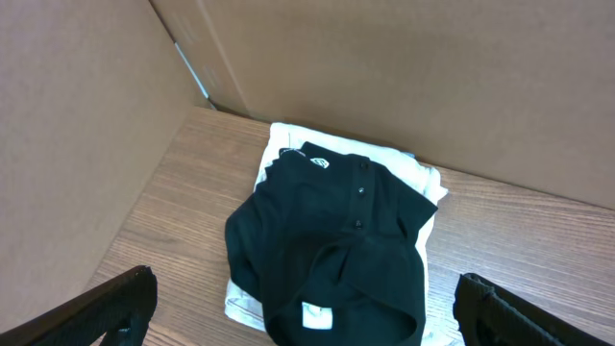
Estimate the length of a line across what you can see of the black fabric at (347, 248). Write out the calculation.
True size ≈ 23.4 cm
Endpoints: (226, 236), (419, 256)
Size in the image = √((419 - 226)² + (256 - 236)²) = 194 px
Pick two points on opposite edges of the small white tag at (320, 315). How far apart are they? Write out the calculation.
True size ≈ 3.0 cm
Endpoints: (303, 315), (332, 315)
Size in the image = 332 - 303 = 29 px
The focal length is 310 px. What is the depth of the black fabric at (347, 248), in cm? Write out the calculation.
Depth = focal length · true size / size in the image = 310 · 23.4 / 194 = 37.4 cm
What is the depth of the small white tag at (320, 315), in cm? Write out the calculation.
Depth = focal length · true size / size in the image = 310 · 3.0 / 29 = 32.1 cm
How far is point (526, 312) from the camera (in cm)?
6.8
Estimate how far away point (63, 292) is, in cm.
46.0
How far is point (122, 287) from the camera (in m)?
0.078
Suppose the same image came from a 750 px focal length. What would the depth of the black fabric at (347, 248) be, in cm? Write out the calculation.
Depth = focal length · true size / size in the image = 750 · 23.4 / 194 = 90.5 cm
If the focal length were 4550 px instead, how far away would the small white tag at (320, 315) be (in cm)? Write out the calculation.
Depth = focal length · true size / size in the image = 4550 · 3.0 / 29 = 470.7 cm
